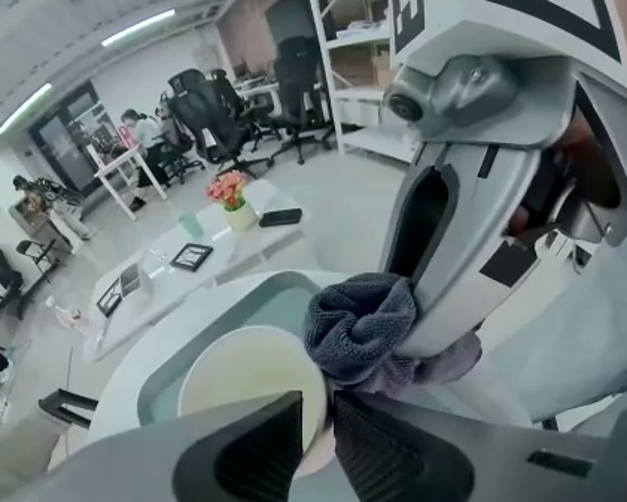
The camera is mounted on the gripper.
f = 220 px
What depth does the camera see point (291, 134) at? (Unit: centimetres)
237.8 cm

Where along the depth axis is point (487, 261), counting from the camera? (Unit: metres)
0.061 m

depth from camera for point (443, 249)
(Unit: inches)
3.0 in

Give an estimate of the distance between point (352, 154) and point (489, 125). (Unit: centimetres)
233.3 cm

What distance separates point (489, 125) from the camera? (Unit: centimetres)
6.0 cm

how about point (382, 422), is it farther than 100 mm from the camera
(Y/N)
N

